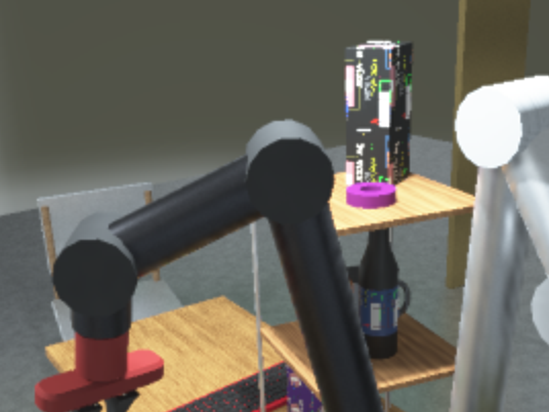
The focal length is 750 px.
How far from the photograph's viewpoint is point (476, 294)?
0.871 m

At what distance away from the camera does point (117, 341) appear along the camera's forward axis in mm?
741

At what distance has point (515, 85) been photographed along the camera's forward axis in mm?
799

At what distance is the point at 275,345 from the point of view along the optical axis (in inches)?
47.38

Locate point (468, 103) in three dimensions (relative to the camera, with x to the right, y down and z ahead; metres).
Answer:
(0.200, -0.104, 0.813)

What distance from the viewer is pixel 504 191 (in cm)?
81.9

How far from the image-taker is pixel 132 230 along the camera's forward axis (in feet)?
2.312

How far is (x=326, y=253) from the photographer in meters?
0.721

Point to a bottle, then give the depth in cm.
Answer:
[379, 296], 111.8 cm

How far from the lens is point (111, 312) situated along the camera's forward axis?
0.704 meters
